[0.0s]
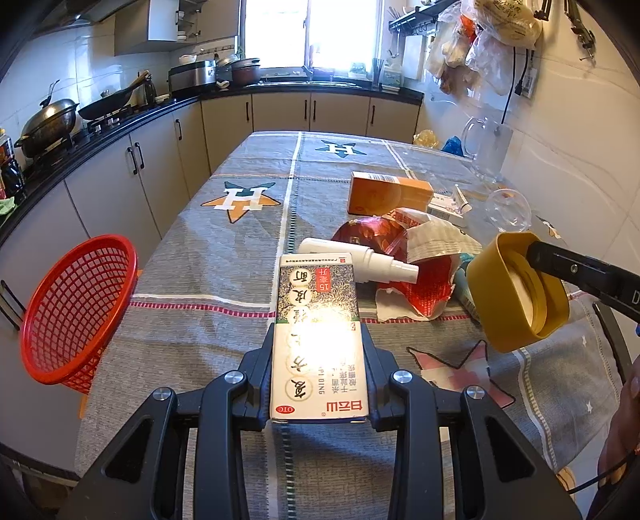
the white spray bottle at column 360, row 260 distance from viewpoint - 0.187 metres
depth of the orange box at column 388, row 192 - 0.274 metres
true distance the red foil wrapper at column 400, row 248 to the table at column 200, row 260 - 0.182 metres
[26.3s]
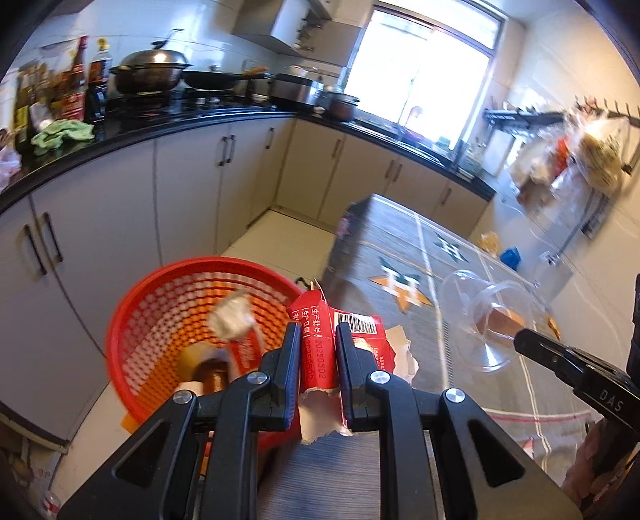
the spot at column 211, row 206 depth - 0.993 metres
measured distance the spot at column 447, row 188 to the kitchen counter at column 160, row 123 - 1.589 metres
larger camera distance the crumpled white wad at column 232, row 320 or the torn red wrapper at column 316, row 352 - the crumpled white wad
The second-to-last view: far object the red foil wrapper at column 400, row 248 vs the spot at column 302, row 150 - the spot at column 302, row 150
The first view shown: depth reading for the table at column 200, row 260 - 0.216 metres
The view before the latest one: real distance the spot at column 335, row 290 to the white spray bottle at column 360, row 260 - 0.087 metres
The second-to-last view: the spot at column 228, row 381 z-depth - 0.075 metres
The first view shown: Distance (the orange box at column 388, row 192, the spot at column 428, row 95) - 1.391 metres
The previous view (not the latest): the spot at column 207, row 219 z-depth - 0.262 metres
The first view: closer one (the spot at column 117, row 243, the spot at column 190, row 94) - the spot at column 117, row 243
